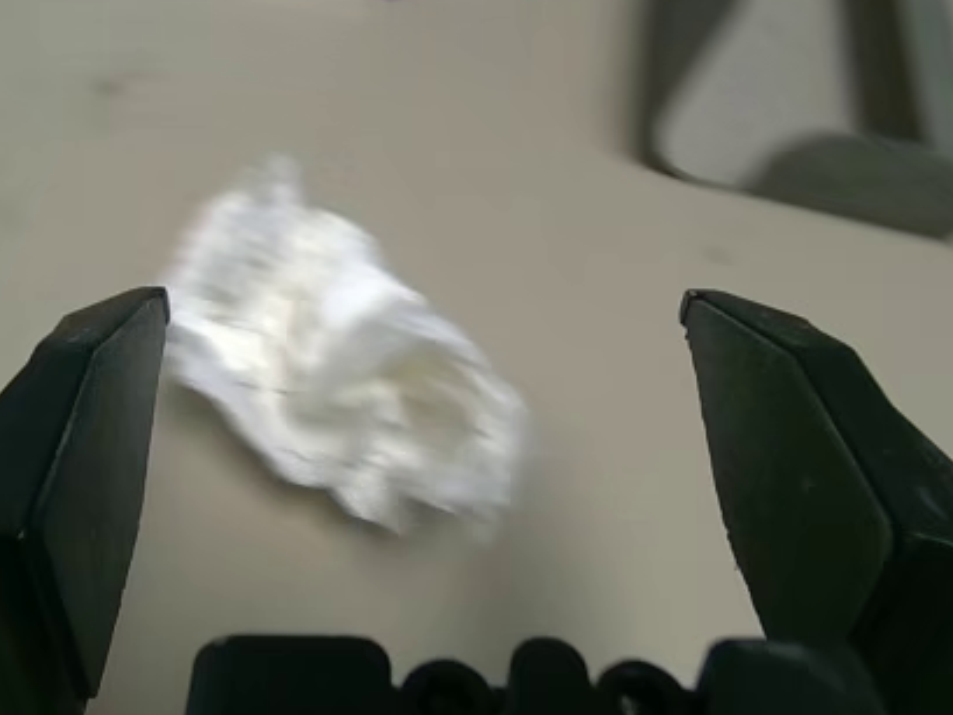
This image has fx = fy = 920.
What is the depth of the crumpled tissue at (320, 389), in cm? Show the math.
Real size ≈ 4.3 cm
Opposite edges: (260, 454), (414, 292)
Apparent size = √((414 - 260)² + (454 - 292)²) = 224 px
Distance = focal length · real size / apparent size = 920 · 4.3 / 224 = 17.7 cm
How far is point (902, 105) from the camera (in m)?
0.243
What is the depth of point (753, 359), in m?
0.103
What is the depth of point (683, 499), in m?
0.186
